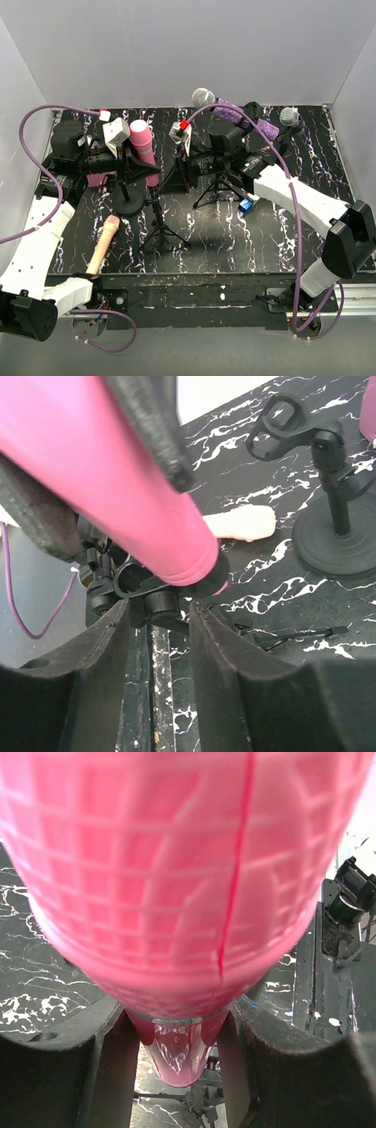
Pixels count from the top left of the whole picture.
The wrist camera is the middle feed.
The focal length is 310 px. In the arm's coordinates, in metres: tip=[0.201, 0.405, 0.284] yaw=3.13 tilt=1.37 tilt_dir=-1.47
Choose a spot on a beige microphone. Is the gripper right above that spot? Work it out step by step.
Beige microphone: pixel (240, 522)
Where the gripper would land: (159, 608)
Gap right in the picture ≈ -0.004 m
Gap up in the picture ≈ 0.188 m
Picture right, in the arm's axes = (cos(yaw), sin(yaw)) = (cos(3.13), sin(3.13)) = (-1.000, 0.012)
Picture up, in the arm's axes = (-sin(yaw), cos(yaw)) = (-0.012, -1.000)
Move = gap right · picture right + gap up · picture up = -0.004 · (-1.000, 0.012) + 0.188 · (-0.012, -1.000) = (0.002, -0.188) m
New position = tip + move = (0.201, 0.405) + (0.002, -0.188) = (0.203, 0.217) m
Distance to move = √(0.002² + (-0.188)²) = 0.188 m
Lined up (within 0.02 m)? 0.188 ≥ 0.02, so no
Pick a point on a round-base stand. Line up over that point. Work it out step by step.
Round-base stand: pixel (338, 545)
Where the gripper would land: (159, 608)
Gap right in the picture ≈ 0.099 m
Gap up in the picture ≈ 0.135 m
Picture right, in the arm's axes = (cos(yaw), sin(yaw)) = (cos(3.13), sin(3.13)) = (-1.000, 0.012)
Picture up, in the arm's axes = (-sin(yaw), cos(yaw)) = (-0.012, -1.000)
Move = gap right · picture right + gap up · picture up = 0.099 · (-1.000, 0.012) + 0.135 · (-0.012, -1.000) = (-0.101, -0.134) m
New position = tip + move = (0.201, 0.405) + (-0.101, -0.134) = (0.100, 0.271) m
Distance to move = √((-0.101)² + (-0.134)²) = 0.168 m
Lined up already (within 0.02 m)? 0.168 ≥ 0.02, so no
